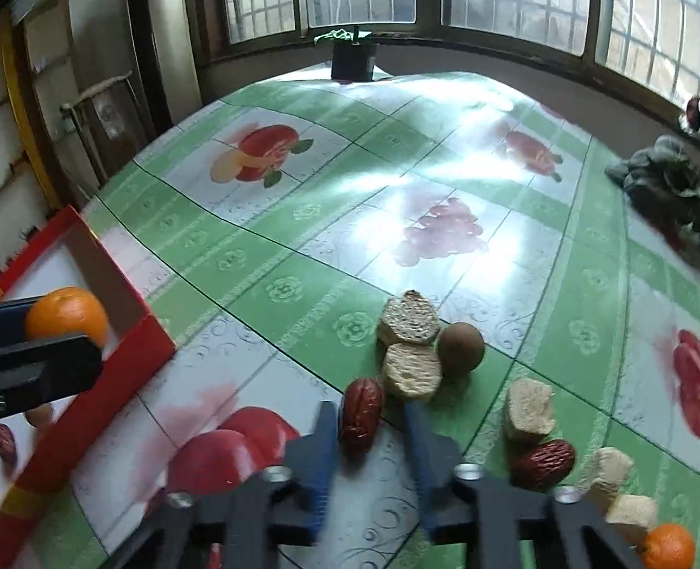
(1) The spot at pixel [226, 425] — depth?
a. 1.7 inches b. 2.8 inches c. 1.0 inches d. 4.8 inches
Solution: d. 4.8 inches
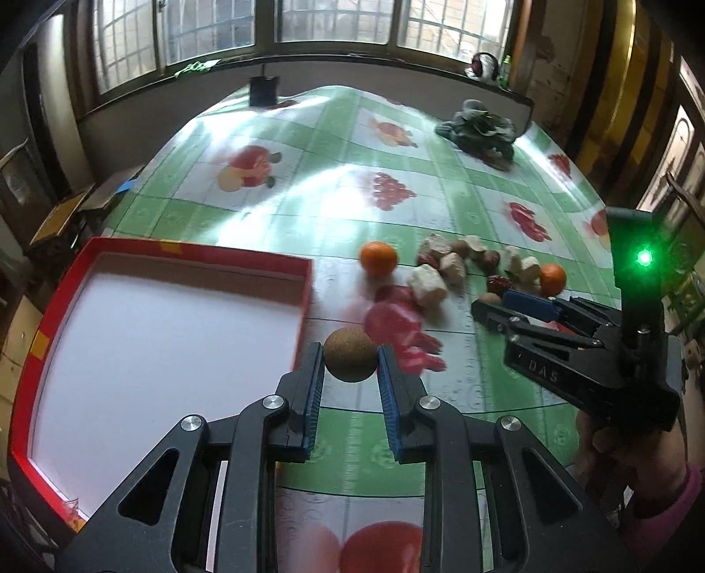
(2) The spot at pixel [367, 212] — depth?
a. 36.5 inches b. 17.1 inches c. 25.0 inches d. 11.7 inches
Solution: d. 11.7 inches
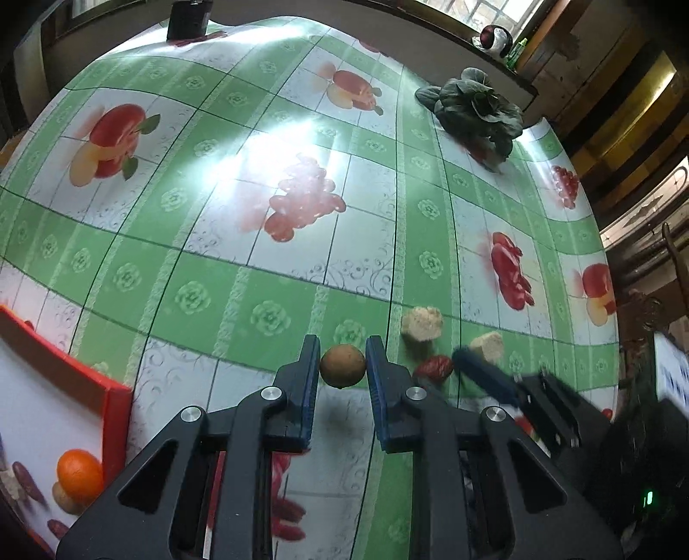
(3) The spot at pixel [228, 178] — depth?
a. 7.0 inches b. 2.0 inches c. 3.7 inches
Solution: a. 7.0 inches
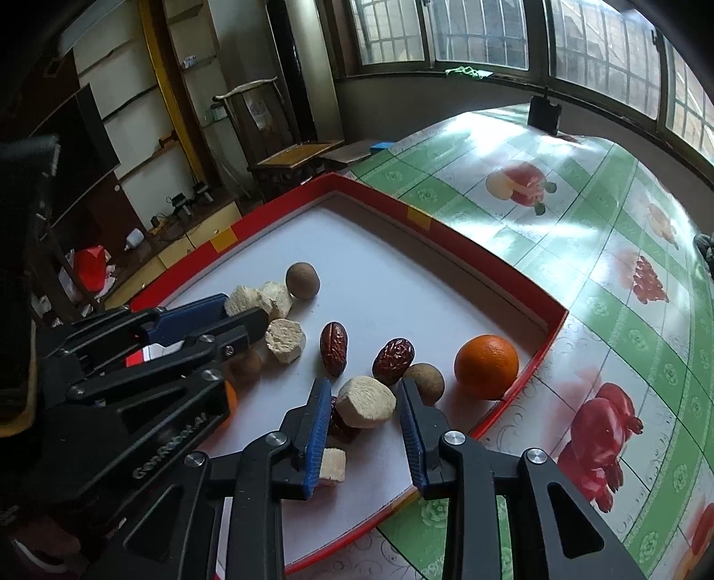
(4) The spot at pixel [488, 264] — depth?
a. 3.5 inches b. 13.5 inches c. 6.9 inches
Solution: c. 6.9 inches
